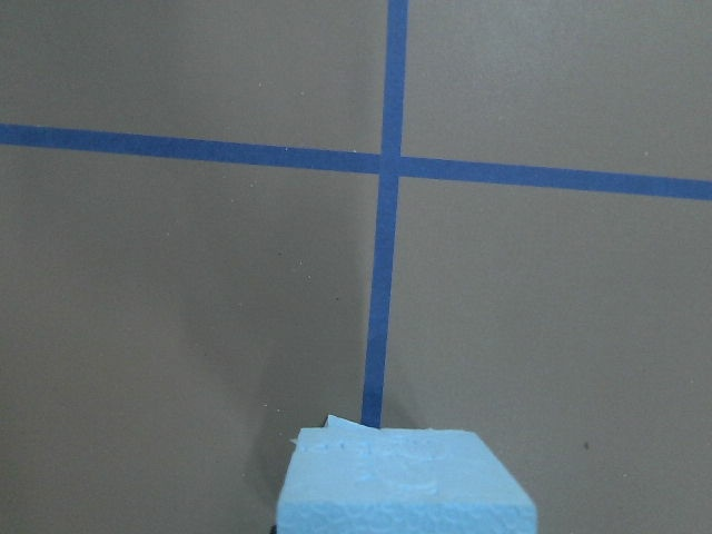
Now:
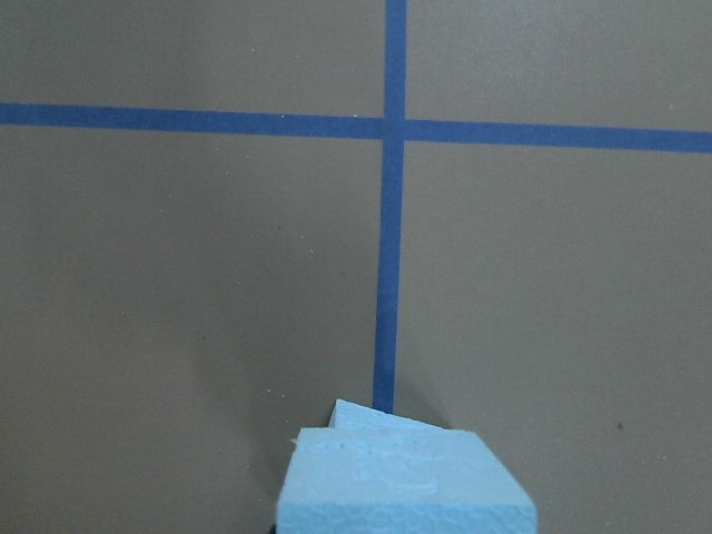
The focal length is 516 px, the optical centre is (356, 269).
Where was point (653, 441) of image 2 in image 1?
[616, 459]
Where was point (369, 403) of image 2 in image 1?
[358, 419]
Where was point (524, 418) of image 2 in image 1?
[500, 436]
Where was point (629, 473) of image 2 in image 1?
[593, 488]
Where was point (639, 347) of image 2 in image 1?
[607, 374]
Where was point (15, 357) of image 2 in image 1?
[24, 367]
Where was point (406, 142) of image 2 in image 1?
[401, 178]
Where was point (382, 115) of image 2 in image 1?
[379, 151]
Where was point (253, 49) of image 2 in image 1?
[259, 84]
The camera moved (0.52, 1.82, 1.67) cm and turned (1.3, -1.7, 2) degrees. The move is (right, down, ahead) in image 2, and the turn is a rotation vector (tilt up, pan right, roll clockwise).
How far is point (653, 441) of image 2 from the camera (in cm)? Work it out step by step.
Match in image 1: (616, 459)
Lens distortion: small
With the camera's turn undone = (616, 459) rotated by (-1.3, 1.7, -2) degrees = (645, 466)
Disparity in y = 466 - 441 = 25 px
Pixels from centre = 466 - 269 = 197 px
Depth = (focal length * move down - pixels from centre * move ahead) / disparity = (516 * 1.82 - 197 * 1.67) / 25 = (939.12 - 328.99) / 25 = 610.13 / 25 = 24.4 cm
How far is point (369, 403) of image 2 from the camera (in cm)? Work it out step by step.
Match in image 1: (358, 419)
Lens distortion: small
With the camera's turn undone = (358, 419) rotated by (-1.3, 1.7, -2) degrees = (379, 431)
Disparity in y = 431 - 403 = 28 px
Pixels from centre = 431 - 269 = 162 px
Depth = (focal length * move down - pixels from centre * move ahead) / disparity = (516 * 1.82 - 162 * 1.67) / 28 = (939.12 - 270.54) / 28 = 668.58 / 28 = 23.9 cm
